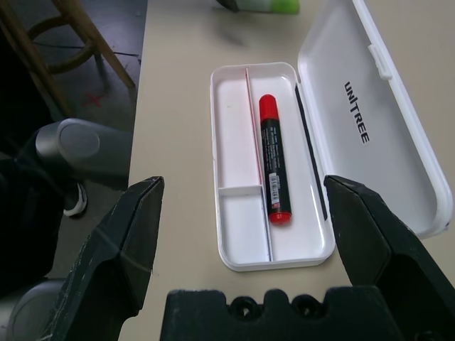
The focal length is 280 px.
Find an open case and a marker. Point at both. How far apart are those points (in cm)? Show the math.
Open case: at (313, 153), depth ~ 24.5 cm
Marker: at (274, 167), depth ~ 23.1 cm
Difference across the image ~ 3.9 cm
Depth difference = 24.5 - 23.1 = 1.4 cm
Distance = sqrt(difference across the image**2 + depth difference**2) = sqrt(3.9**2 + 1.4**2) = 4.1 cm
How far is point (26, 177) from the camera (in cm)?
34.1
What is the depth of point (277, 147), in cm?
24.0
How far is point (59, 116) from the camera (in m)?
1.105
